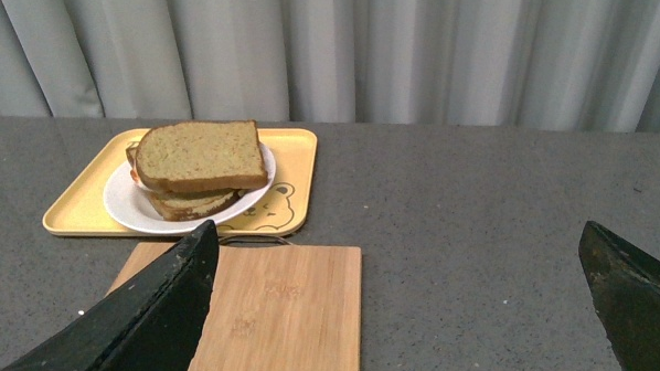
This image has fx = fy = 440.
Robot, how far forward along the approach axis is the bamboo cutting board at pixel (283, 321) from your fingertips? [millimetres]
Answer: 175 millimetres
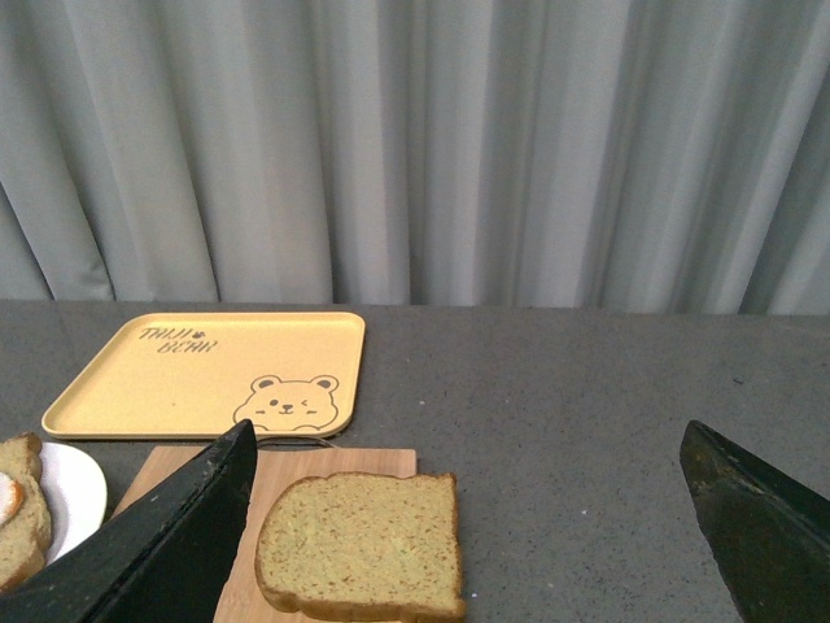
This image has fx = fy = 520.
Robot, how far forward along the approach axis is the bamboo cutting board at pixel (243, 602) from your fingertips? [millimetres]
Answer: 130 millimetres
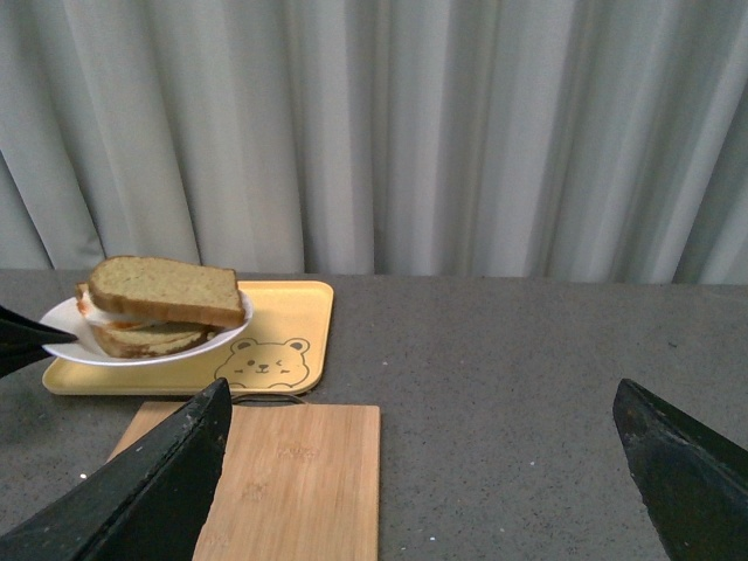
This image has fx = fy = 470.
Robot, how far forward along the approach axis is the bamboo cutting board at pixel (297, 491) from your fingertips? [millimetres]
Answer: 168 millimetres
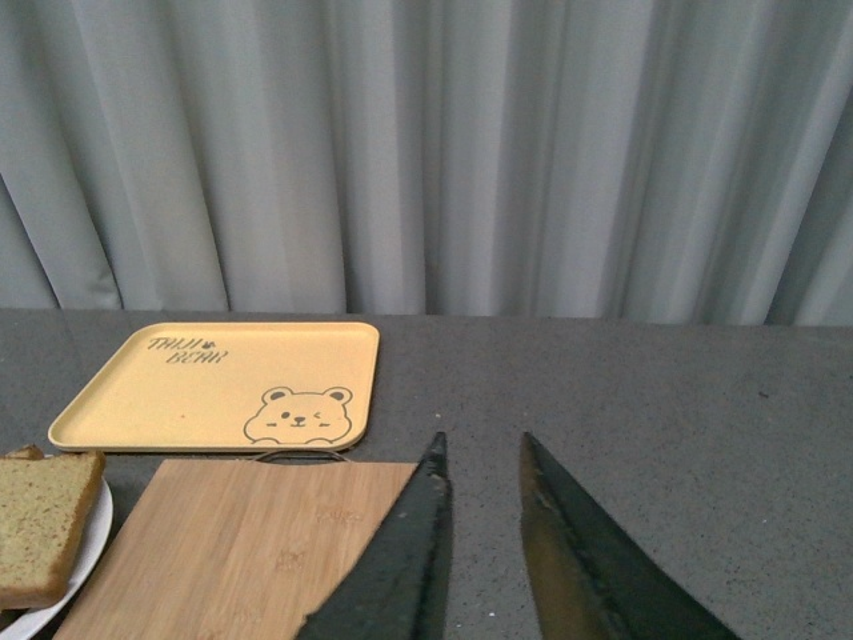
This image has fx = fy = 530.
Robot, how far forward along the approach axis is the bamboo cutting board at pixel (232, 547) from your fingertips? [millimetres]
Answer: 184 millimetres
